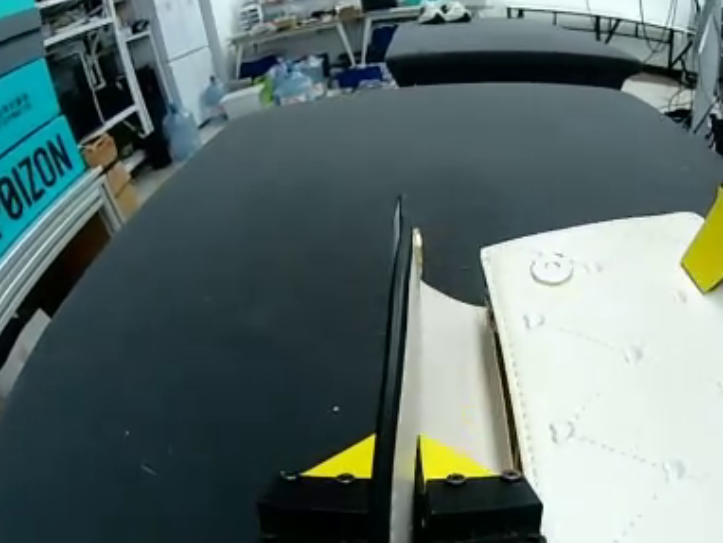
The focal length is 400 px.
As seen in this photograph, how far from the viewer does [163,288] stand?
0.971 ft

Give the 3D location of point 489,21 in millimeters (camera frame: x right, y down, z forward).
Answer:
(596, -1260, 1644)

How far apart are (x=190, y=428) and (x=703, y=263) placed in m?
0.266

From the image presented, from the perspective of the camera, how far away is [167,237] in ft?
1.191

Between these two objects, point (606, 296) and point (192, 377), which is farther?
point (192, 377)

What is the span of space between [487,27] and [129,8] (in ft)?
12.783

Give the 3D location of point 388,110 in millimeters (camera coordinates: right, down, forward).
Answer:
(35, -230, 540)

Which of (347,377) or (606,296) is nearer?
(606,296)

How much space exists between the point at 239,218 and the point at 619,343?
323 millimetres

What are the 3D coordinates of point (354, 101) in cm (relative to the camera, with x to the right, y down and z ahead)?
(-1.5, -27.5, 60.8)

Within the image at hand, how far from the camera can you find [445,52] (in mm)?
918

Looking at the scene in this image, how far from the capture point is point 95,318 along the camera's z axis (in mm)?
285

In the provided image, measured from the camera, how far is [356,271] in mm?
265

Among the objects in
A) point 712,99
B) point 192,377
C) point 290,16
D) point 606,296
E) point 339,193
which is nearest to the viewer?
point 606,296

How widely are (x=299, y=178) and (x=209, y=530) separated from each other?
1.081 ft

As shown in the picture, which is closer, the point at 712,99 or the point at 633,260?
the point at 633,260

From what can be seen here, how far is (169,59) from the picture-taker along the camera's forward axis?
3539 millimetres

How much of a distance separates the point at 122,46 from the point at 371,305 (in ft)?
13.799

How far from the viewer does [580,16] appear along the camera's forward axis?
3.794 m

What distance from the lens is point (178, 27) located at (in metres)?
3.616

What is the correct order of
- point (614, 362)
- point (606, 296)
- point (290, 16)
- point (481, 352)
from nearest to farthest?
point (614, 362)
point (606, 296)
point (481, 352)
point (290, 16)

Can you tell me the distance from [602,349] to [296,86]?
4254 mm

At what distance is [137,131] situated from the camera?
133.88 inches
